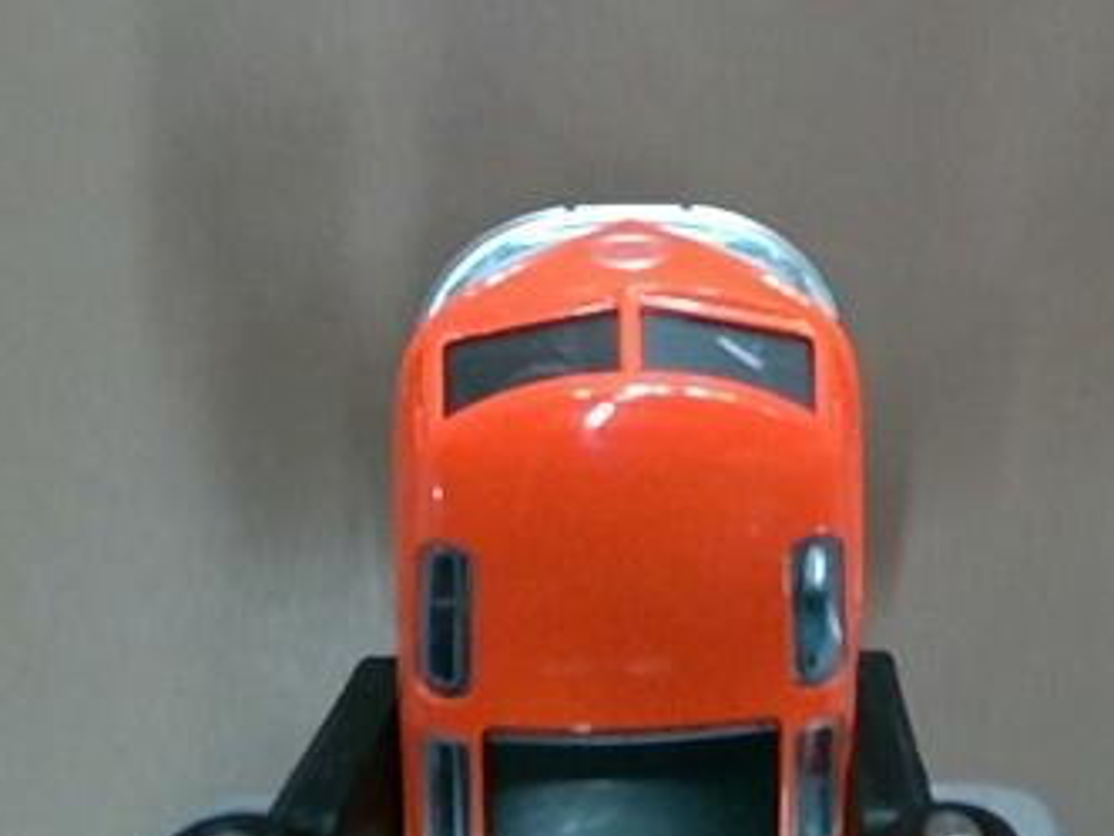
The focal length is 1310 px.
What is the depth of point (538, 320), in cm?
12.4
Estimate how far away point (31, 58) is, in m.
0.154
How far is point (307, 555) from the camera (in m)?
0.164
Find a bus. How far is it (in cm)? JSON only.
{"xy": [625, 448], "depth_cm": 11.7}
